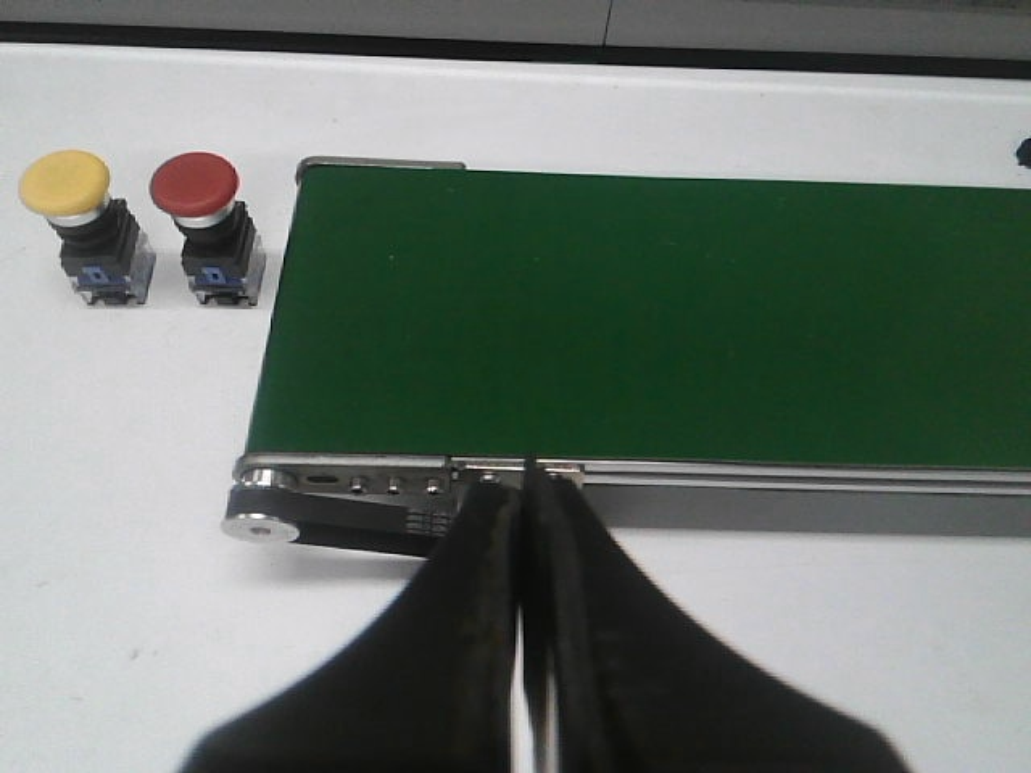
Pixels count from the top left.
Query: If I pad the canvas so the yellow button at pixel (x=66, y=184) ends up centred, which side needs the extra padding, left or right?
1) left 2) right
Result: 1)
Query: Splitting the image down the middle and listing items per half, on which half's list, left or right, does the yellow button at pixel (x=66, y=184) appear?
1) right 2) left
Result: 2)
